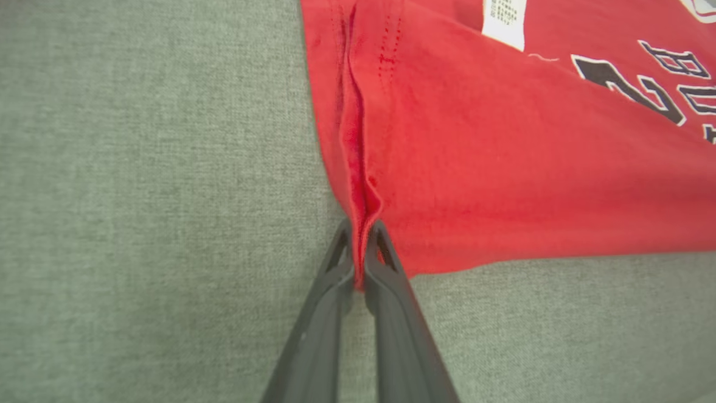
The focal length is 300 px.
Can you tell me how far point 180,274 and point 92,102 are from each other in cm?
6.2

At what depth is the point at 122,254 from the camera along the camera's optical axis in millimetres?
83

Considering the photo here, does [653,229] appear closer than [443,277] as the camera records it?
No

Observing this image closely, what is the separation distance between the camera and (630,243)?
5.34 inches

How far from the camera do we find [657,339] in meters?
0.136

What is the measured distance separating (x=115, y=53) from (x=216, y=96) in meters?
0.037

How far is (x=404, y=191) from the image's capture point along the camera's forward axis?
10.8 cm

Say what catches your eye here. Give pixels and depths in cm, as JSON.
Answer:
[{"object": "jersey", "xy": [514, 156], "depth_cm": 12.3}]

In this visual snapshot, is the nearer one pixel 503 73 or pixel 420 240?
pixel 420 240

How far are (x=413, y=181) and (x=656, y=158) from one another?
0.428 ft

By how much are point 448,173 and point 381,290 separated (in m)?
0.060

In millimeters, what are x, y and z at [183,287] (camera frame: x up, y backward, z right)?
(-25, -86, -51)

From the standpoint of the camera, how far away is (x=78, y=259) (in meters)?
0.080

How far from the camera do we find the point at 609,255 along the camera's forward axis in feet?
0.436

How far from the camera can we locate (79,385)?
74 mm

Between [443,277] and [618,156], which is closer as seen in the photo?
[443,277]

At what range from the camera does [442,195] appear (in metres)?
0.111

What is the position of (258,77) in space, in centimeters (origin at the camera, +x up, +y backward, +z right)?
(4.5, -10.5, -3.6)
